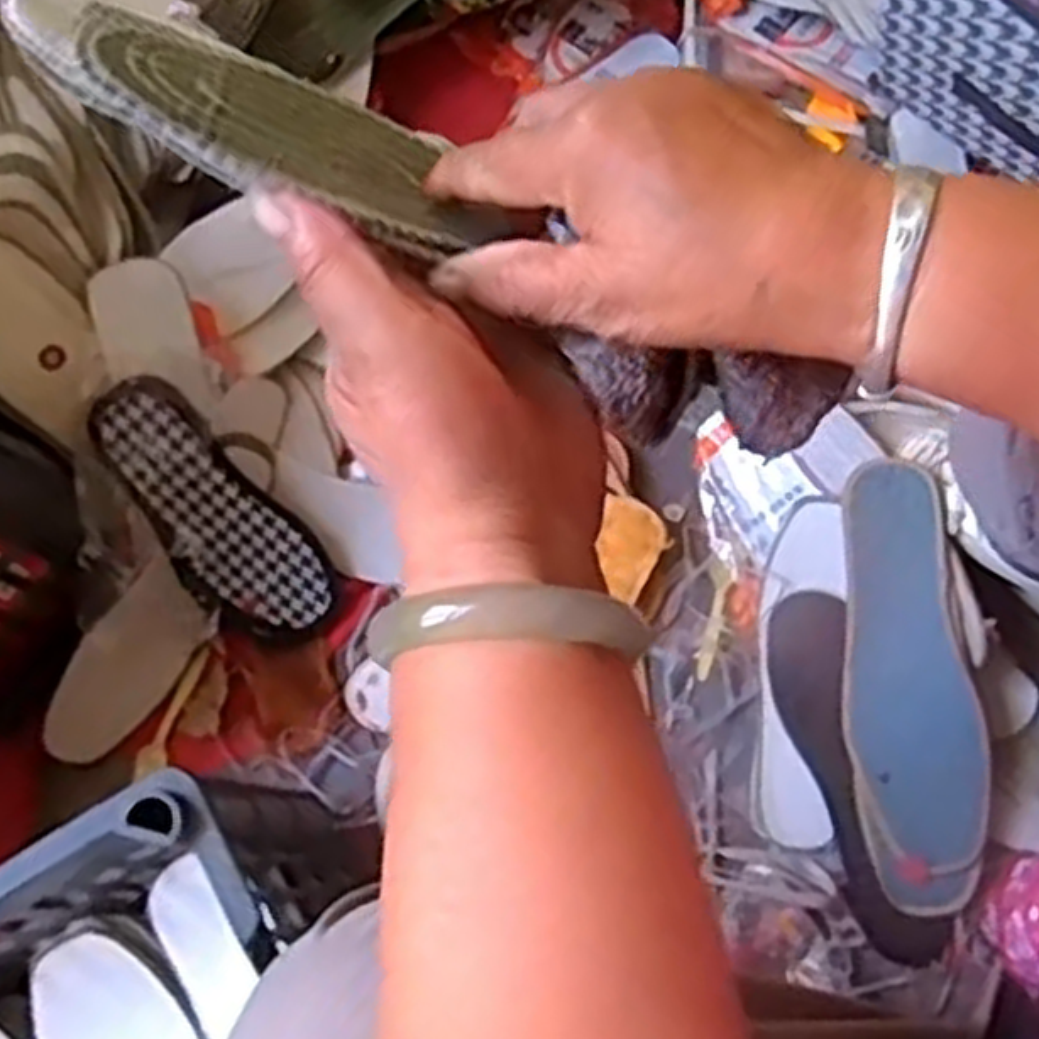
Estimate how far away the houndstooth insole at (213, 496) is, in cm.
77.9
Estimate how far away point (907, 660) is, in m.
0.754
